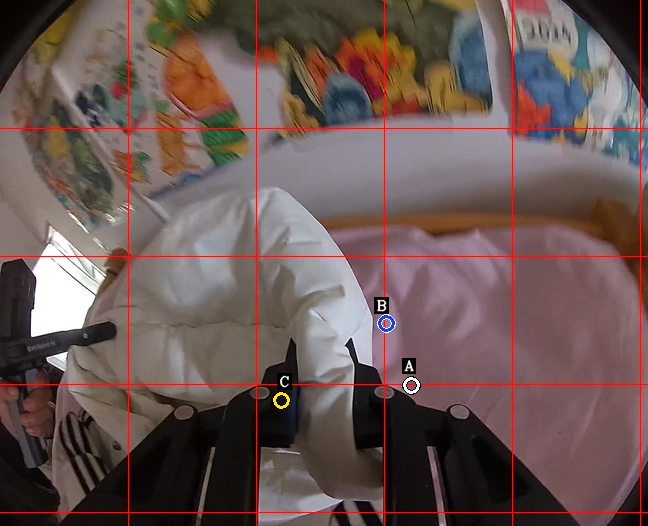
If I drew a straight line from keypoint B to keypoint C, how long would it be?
Approximately 16.4 cm.
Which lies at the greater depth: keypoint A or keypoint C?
Keypoint A is deeper.
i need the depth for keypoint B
Estimated at 22.2 cm.
